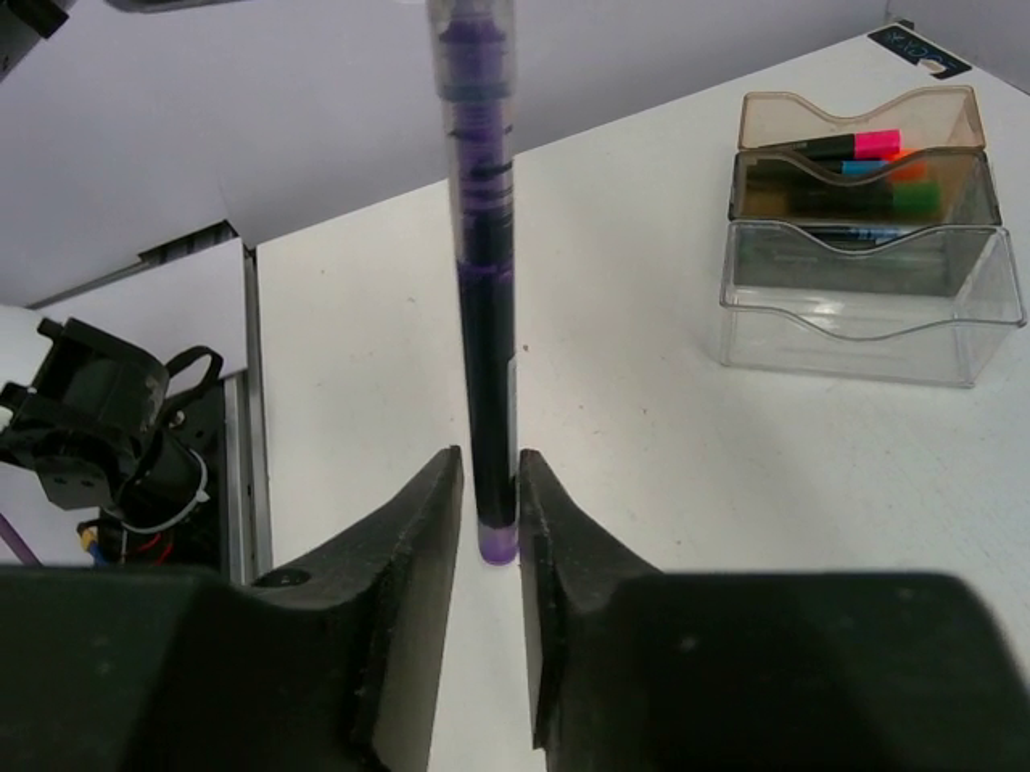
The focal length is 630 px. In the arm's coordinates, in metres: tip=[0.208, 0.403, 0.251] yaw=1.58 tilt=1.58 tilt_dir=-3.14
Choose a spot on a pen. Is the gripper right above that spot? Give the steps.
Pen: pixel (473, 31)
Spot straight below the gripper: (585, 708)
Offset right in the picture ≈ 0.018 m (measured parallel to the ground, though from here the point appears left of the landing spot)
Offset up in the picture ≈ 0.004 m
Picture right, in the arm's axes = (cos(yaw), sin(yaw)) = (cos(1.58), sin(1.58)) = (-0.009, 1.000)
Picture up, in the arm's axes = (-sin(yaw), cos(yaw)) = (-1.000, -0.009)
Move = offset right × picture right + offset up × picture up = 0.018 × (-0.009, 1.000) + 0.004 × (-1.000, -0.009) = (-0.004, 0.018) m
Target = tip + move = (0.208, 0.403) + (-0.004, 0.018) = (0.204, 0.421) m
Distance to move = √((-0.004)² + 0.018²) = 0.018 m
Lined up (within 0.02 m)? 0.018 < 0.02, so yes
